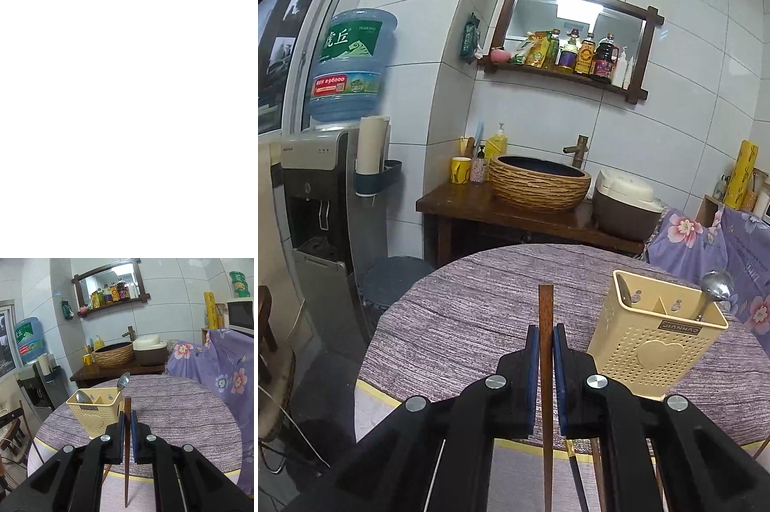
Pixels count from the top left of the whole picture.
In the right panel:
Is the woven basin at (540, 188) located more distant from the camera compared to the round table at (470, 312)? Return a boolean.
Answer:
true
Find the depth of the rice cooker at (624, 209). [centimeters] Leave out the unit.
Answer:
72.1
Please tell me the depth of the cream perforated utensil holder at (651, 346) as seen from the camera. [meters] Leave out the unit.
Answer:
0.232
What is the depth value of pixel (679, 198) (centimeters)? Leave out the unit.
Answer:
112.2
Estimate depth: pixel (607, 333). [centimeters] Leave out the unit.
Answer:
24.7
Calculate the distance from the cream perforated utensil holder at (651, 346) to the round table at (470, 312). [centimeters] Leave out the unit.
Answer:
27.3
